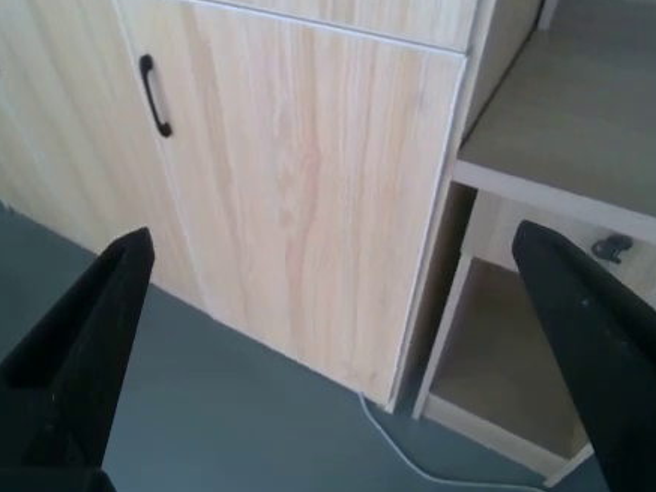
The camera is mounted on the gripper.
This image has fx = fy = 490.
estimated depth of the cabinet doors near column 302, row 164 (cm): 63.4
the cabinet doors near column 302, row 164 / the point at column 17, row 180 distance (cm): 82.8
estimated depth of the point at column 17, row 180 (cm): 108.8
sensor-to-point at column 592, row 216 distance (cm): 50.2
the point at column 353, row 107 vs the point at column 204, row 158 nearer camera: point at column 353, row 107
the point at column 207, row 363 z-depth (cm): 107.4
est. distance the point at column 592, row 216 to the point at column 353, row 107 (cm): 26.3
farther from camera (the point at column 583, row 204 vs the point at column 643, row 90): point at column 643, row 90
